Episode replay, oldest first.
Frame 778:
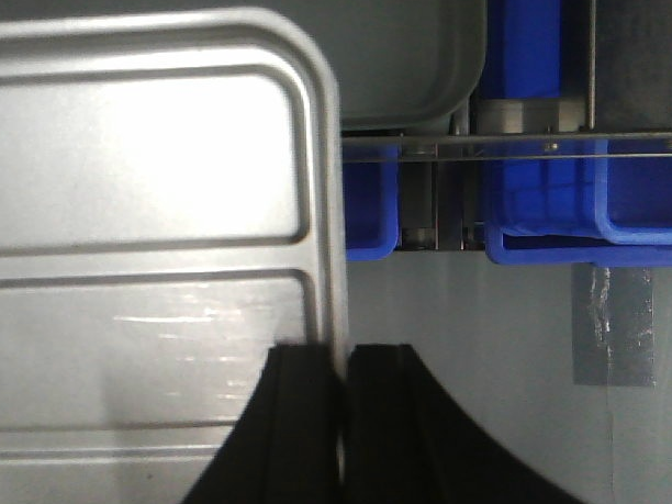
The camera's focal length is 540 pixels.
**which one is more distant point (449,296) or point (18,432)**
Point (449,296).

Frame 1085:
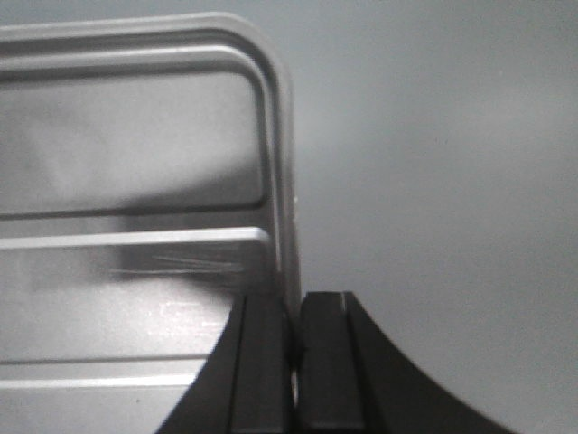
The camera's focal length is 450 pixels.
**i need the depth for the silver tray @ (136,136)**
Around 12.8cm.

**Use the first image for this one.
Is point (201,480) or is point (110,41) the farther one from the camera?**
Point (110,41).

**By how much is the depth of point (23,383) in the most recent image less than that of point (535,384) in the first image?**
85.7cm.

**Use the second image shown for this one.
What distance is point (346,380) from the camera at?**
Around 8.3cm.

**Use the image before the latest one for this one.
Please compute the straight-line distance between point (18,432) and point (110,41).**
Around 10.1cm.

